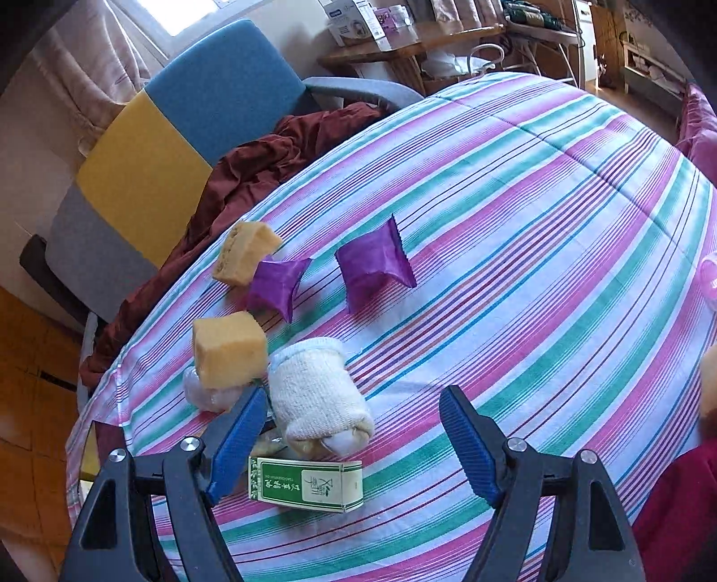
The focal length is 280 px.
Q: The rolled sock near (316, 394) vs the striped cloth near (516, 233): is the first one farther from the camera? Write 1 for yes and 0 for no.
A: 0
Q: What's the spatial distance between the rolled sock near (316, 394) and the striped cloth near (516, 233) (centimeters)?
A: 18.3
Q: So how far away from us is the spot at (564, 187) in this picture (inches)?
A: 6.8
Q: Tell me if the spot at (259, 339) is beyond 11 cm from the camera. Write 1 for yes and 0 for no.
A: 1
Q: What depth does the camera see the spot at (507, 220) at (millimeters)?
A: 186
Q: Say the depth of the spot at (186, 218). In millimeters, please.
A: 728
